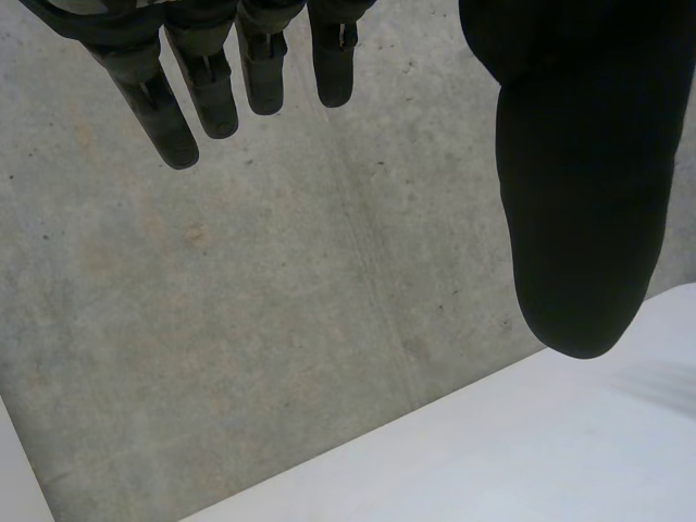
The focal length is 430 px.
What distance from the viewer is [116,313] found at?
0.633 meters

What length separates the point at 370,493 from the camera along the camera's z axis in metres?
0.561

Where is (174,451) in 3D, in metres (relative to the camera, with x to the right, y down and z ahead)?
(-0.270, 0.290, 0.655)

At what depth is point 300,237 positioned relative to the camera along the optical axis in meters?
0.699

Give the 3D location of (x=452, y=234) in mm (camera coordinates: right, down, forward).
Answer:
(186, -54, 766)

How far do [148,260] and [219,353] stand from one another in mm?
179

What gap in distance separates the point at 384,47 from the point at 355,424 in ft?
2.128

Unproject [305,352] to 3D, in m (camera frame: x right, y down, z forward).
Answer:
(-0.072, 0.145, 0.703)

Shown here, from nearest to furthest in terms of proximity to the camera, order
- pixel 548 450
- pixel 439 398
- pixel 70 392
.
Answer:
pixel 548 450 < pixel 70 392 < pixel 439 398

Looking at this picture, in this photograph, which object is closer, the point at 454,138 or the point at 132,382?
the point at 132,382

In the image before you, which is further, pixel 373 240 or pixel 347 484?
pixel 373 240

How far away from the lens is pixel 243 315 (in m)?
0.677

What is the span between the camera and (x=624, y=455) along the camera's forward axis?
0.478 meters

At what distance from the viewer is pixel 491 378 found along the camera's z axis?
767 mm

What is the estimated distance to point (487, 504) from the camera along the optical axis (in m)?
0.472

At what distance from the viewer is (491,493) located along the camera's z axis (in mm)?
487

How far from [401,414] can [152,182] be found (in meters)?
0.558

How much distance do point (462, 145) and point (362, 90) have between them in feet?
0.670

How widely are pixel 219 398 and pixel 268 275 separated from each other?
0.682 ft

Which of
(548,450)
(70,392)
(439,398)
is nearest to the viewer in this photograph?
(548,450)

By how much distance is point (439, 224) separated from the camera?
2.493 feet

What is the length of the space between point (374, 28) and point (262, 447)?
2.377ft

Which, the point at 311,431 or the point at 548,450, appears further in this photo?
the point at 311,431
